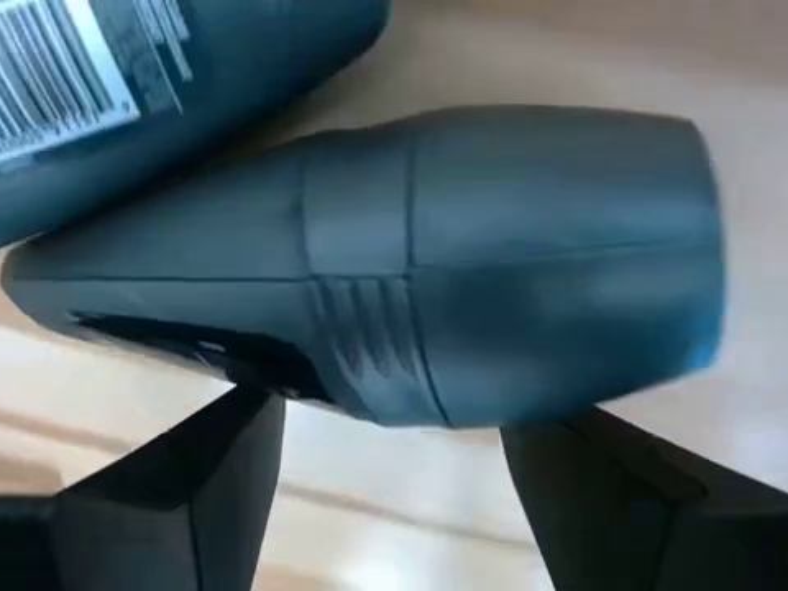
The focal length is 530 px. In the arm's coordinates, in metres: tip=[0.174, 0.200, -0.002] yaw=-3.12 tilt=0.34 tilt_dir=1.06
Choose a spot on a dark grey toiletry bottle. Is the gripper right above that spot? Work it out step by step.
Dark grey toiletry bottle: at (475, 270)
Where the gripper would land: (397, 355)
Offset right in the picture ≈ 0.009 m
Offset up in the picture ≈ 0.045 m
Picture right, in the arm's axes = (cos(yaw), sin(yaw)) = (cos(-3.12), sin(-3.12)) = (-1.000, -0.022)
Picture up, in the arm's axes = (-sin(yaw), cos(yaw)) = (0.022, -1.000)
Move = offset right · picture right + offset up · picture up = 0.009 · (-1.000, -0.022) + 0.045 · (0.022, -1.000) = (-0.008, -0.045) m
New position = tip + move = (0.174, 0.200) + (-0.008, -0.045) = (0.166, 0.155) m
Distance to move = √((-0.008)² + (-0.045)²) = 0.046 m
Lined up (within 0.02 m)? 0.046 ≥ 0.02, so no
